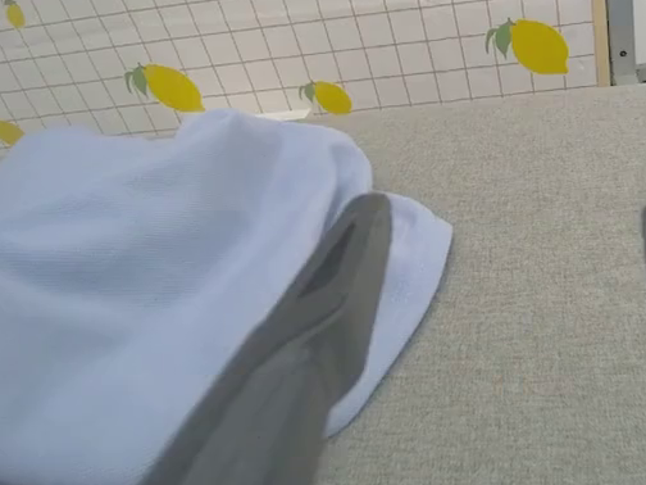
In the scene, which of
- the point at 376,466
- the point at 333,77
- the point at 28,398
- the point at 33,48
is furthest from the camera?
the point at 33,48

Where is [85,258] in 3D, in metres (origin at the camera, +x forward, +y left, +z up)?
(0.233, 0.074, -0.004)

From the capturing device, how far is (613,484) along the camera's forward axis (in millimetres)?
185

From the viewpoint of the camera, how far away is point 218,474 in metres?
0.072

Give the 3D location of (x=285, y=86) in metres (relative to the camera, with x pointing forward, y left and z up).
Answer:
(1.037, 0.057, 0.249)

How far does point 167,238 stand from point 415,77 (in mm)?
772

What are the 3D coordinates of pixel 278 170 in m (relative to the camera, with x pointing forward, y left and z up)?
(0.291, 0.018, 0.032)

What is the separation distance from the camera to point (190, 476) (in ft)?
0.233

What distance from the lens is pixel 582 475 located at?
0.190 m

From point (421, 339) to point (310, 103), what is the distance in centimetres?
80.9

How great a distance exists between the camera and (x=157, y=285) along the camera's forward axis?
0.811 ft

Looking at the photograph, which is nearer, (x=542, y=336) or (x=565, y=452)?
(x=565, y=452)

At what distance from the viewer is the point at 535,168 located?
0.327m

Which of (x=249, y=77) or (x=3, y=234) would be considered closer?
(x=3, y=234)

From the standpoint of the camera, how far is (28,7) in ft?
3.560

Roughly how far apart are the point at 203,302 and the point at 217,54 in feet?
2.810

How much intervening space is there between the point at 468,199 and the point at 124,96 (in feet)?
3.080

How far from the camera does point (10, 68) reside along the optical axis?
1.174 metres

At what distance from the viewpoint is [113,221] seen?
244 millimetres

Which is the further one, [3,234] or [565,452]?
[3,234]

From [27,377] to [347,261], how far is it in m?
0.133

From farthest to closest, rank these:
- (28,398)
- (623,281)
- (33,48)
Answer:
(33,48) → (623,281) → (28,398)

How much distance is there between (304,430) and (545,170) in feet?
0.899
